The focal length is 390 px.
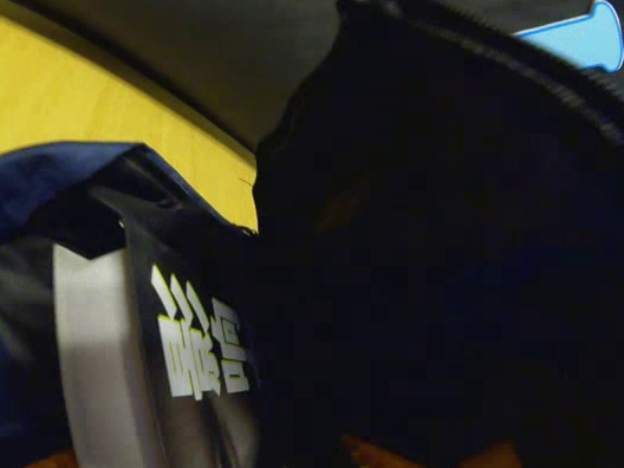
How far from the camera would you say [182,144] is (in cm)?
41.9

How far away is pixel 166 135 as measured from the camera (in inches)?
15.68

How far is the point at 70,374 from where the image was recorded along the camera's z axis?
0.200ft

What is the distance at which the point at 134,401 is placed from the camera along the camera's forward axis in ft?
0.203
